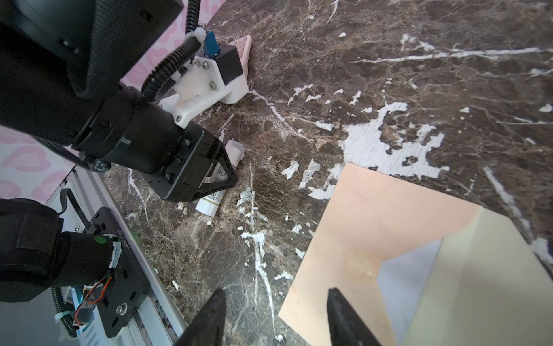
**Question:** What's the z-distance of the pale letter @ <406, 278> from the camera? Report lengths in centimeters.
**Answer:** That's 15.8 centimeters.

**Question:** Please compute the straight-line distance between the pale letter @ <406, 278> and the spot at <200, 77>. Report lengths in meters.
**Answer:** Around 0.246 meters.

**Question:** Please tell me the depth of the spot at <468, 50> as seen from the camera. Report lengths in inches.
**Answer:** 8.2 inches, roughly.

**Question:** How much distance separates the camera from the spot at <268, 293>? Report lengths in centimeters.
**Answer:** The depth is 19.7 centimeters.

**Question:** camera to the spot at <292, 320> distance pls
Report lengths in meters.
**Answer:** Close to 0.179 meters.

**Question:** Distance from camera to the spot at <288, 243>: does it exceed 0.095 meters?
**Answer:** yes

